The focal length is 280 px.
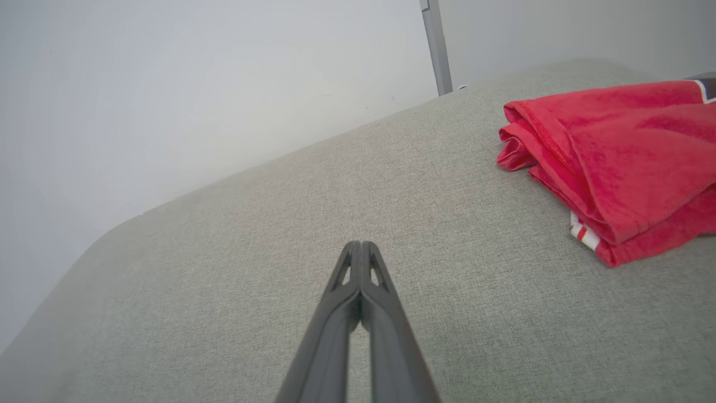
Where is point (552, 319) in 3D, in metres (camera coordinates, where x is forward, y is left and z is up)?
(0.171, -0.125, -0.075)

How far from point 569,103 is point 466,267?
181 mm

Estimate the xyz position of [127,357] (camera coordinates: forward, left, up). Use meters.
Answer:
(0.287, 0.246, -0.169)

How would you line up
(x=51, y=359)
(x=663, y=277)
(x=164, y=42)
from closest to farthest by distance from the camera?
1. (x=663, y=277)
2. (x=51, y=359)
3. (x=164, y=42)

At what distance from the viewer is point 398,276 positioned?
0.229m

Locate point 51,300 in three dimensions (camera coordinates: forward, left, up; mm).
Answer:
(477, 558, -183)

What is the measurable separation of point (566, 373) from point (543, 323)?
29 millimetres

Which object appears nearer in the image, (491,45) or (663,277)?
(663,277)

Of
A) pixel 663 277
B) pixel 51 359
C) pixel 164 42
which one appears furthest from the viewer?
pixel 164 42

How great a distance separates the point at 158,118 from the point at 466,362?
705 mm

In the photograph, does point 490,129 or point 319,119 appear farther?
point 319,119

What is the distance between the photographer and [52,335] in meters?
0.384

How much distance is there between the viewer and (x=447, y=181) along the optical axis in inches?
11.17

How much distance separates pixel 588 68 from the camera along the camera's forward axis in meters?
0.368

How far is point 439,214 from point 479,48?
574 mm

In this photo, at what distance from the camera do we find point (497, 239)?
0.724ft

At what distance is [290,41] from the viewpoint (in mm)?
560

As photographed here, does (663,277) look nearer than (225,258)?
Yes

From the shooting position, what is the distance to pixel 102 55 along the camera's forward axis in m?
0.504

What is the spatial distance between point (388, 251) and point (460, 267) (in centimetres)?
6.2

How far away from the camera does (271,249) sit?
1.010 feet

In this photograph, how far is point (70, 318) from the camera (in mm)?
392

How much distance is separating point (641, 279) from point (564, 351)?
0.071 meters
